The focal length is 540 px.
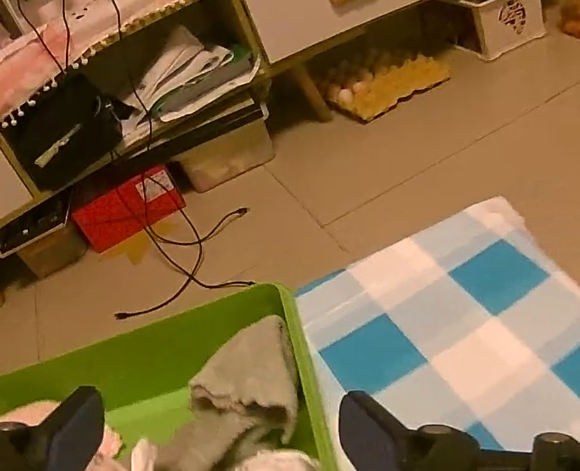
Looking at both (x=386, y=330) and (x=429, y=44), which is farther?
(x=429, y=44)

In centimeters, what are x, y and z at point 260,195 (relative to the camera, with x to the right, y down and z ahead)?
(-6.0, -8.3, 113.3)

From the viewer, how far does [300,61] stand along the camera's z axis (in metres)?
1.139

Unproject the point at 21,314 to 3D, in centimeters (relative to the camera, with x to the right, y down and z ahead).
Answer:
(-58.6, 17.0, 108.7)

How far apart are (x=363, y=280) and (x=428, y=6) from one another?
1233 millimetres

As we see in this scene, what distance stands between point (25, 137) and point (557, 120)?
3.539 ft

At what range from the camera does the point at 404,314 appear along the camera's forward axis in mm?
374

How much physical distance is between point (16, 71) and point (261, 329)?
0.896 metres

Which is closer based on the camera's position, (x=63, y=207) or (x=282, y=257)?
(x=282, y=257)

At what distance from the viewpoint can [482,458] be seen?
0.280 ft

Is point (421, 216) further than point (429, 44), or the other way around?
point (429, 44)

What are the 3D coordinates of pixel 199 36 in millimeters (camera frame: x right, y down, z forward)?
(-188, -438, 1128)

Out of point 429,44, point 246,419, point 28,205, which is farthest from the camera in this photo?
point 429,44

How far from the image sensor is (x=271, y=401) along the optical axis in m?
0.270

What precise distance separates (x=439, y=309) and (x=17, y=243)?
0.980 meters

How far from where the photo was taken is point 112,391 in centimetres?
37.1

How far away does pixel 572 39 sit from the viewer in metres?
1.265

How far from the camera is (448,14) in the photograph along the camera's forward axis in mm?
1333

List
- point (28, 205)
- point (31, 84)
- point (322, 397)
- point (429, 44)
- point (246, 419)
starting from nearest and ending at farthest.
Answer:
point (246, 419) < point (322, 397) < point (31, 84) < point (28, 205) < point (429, 44)

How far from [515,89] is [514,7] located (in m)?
0.279

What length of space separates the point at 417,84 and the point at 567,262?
0.644 meters

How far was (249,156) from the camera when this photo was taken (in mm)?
1199

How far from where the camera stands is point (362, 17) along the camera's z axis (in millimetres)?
1125
